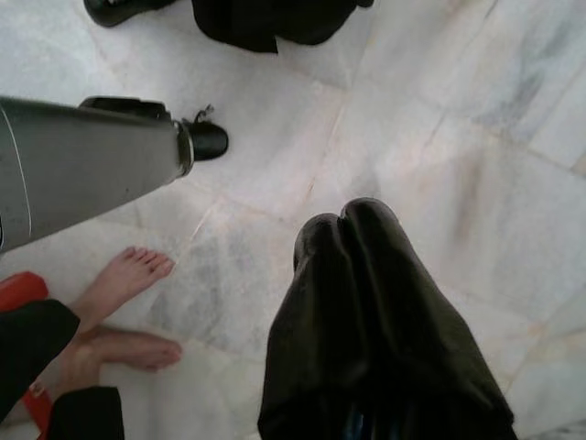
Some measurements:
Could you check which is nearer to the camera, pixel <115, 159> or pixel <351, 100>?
pixel <115, 159>
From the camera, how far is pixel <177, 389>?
828 mm
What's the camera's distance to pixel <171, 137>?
334 mm
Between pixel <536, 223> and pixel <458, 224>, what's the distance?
176 mm
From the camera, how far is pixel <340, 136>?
701 mm
